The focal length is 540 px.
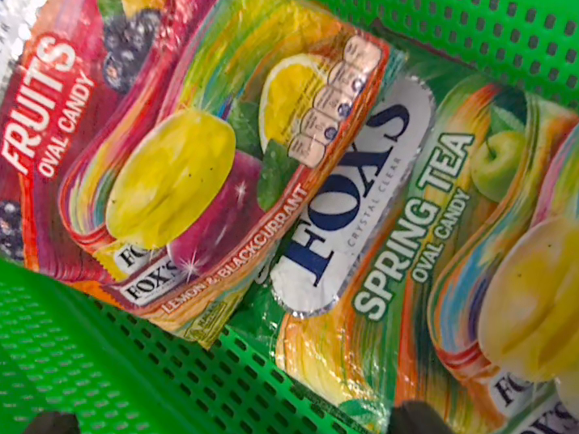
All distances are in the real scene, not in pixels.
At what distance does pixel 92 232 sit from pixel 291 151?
71mm

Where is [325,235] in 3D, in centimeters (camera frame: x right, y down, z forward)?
(1.2, 0.5, 20.9)

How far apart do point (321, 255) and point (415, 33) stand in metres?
0.12

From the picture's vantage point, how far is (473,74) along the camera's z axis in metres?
0.22

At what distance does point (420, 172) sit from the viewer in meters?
0.21

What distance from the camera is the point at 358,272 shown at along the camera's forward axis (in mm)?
203

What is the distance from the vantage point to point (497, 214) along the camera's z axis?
0.652 ft

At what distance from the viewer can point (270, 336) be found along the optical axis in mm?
208

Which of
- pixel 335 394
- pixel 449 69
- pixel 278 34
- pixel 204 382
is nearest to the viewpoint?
pixel 278 34

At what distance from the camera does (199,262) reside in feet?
0.61

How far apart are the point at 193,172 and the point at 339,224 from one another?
0.06m

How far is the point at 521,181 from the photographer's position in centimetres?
20.0

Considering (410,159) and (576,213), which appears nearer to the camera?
(576,213)

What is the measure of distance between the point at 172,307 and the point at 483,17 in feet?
0.55

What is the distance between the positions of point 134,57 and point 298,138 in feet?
0.20

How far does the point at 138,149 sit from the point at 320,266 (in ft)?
0.26

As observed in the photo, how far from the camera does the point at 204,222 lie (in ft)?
0.60

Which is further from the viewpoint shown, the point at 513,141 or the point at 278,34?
the point at 513,141

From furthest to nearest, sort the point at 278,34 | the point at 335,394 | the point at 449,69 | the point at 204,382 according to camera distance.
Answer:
the point at 204,382
the point at 449,69
the point at 335,394
the point at 278,34

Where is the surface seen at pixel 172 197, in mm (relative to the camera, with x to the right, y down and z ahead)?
(-39, -7, 176)

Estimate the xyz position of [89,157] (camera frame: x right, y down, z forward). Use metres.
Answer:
(-0.064, -0.018, 0.167)

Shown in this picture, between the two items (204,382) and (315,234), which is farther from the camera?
(204,382)

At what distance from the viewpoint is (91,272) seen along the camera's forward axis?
0.18 meters
